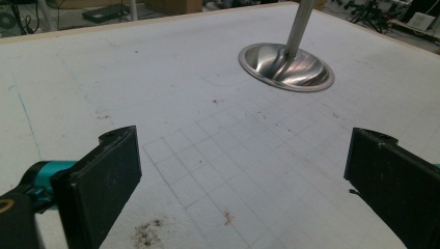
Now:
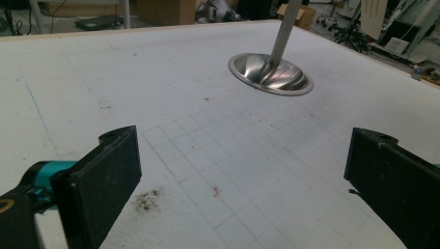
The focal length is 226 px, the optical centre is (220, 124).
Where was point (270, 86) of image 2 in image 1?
[285, 82]
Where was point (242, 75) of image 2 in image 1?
[254, 70]
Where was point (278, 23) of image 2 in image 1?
[293, 6]
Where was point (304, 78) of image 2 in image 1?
[323, 70]
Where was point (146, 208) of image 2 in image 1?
[147, 243]
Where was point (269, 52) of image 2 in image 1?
[284, 41]
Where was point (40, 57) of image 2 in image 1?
[35, 61]
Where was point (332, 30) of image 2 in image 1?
[348, 8]
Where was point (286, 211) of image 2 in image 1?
[311, 240]
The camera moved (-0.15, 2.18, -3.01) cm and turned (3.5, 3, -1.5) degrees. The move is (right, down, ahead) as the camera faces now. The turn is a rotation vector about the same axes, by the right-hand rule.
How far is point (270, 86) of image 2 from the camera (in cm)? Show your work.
Match in image 1: (285, 82)
Lens distortion: small
With the camera's turn undone = (285, 82) rotated by (-3.5, -3, 1.5) degrees = (273, 98)
Parallax in y = 98 − 86 = 12 px
Pixels from centre = 98 − 124 = -26 px
Depth = (focal length × move down − pixels from centre × move ahead) ÷ parallax = (226 × 2.18 − (-26) × (-3.01)) ÷ 12 = (492.68 − 78.26) ÷ 12 = 414.42 ÷ 12 = 34.5 cm
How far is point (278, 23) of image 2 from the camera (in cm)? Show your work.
Match in image 1: (293, 6)
Lens distortion: small
With the camera's turn undone = (293, 6) rotated by (-3.5, -3, 1.5) degrees = (281, 26)
Parallax in x = 281 − 278 = 3 px, too small to triangulate
Depth ≈ 68.7 cm
